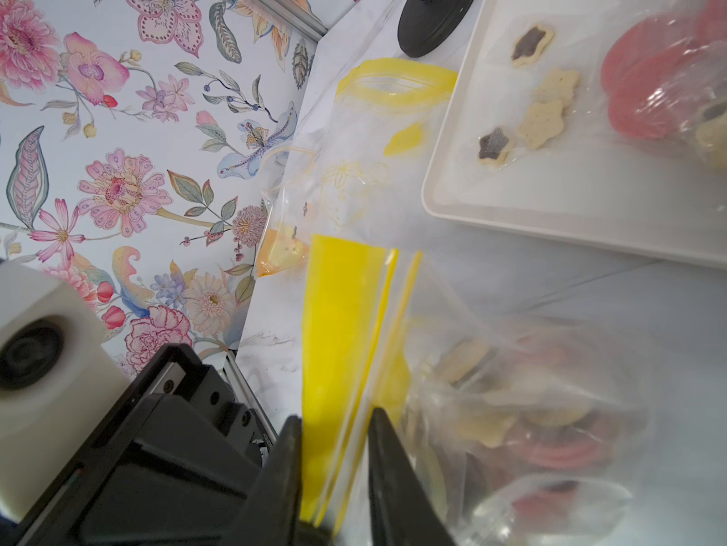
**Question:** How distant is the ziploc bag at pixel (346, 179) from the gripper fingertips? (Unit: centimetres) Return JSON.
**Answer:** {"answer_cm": 38.6}

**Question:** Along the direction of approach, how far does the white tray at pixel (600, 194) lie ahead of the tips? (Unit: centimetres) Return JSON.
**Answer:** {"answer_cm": 12.4}

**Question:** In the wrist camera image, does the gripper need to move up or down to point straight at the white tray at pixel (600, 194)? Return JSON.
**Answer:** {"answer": "up"}

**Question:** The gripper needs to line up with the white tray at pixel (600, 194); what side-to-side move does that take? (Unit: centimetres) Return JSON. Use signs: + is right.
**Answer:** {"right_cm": 16.4}

